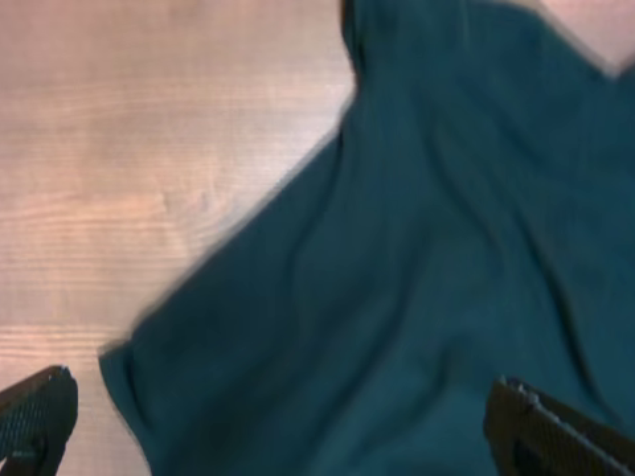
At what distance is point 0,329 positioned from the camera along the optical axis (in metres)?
0.37

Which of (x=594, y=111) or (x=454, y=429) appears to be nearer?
(x=454, y=429)

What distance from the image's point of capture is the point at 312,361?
0.38 m

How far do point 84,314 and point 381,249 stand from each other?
27.6 cm

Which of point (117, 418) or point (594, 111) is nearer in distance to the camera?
point (117, 418)

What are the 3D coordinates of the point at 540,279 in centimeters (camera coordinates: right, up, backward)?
(19.5, -3.7, -39.2)

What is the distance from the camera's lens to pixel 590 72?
0.41 metres

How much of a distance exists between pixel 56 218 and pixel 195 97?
0.565 ft

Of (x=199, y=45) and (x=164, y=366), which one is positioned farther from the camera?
(x=199, y=45)

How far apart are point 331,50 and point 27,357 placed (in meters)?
0.40

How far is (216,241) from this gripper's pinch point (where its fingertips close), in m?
0.30

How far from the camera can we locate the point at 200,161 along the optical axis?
1.281ft

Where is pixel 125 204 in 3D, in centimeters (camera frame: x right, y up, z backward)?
(-17.8, 3.1, -38.4)

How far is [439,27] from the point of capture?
40.4 cm

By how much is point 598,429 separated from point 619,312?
1.263 feet

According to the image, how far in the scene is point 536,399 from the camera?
8.2 centimetres

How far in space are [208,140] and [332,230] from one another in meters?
0.14

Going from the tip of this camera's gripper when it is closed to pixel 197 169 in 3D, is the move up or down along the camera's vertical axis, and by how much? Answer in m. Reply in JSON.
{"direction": "up", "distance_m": 0.097}

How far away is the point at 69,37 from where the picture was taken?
0.39m

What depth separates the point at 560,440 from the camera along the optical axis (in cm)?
7.4

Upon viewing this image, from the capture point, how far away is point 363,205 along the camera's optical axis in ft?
1.28

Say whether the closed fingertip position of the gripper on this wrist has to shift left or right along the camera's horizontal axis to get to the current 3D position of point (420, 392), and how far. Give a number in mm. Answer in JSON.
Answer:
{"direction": "right", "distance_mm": 96}

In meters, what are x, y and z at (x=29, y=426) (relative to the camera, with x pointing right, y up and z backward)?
(-0.053, -0.035, -0.074)

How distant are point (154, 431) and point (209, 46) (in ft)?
1.17

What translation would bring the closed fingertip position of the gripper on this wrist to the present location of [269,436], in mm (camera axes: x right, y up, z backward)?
(-34, -140, -276)
